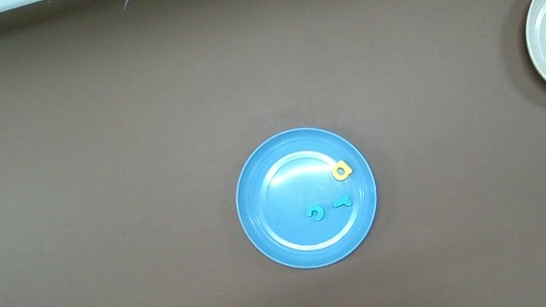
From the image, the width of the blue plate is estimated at 20 centimeters.
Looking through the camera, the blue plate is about 57 centimeters away.
